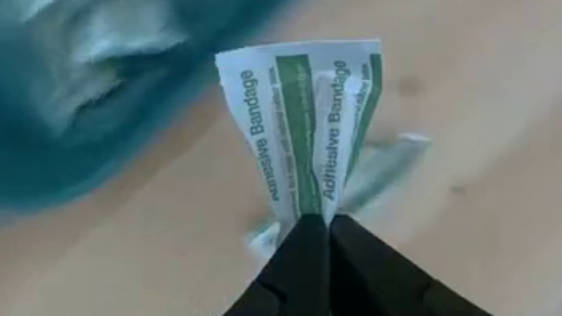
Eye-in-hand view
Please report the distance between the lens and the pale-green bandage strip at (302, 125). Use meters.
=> The depth is 0.109 meters.
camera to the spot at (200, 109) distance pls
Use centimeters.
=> I'd estimate 20.9 centimeters.
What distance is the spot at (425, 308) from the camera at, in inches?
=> I'd estimate 2.6 inches.
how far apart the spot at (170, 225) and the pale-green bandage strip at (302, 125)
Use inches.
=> Around 4.6 inches.
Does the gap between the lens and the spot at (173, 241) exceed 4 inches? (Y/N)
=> Y
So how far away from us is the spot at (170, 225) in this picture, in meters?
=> I'd estimate 0.209 meters.
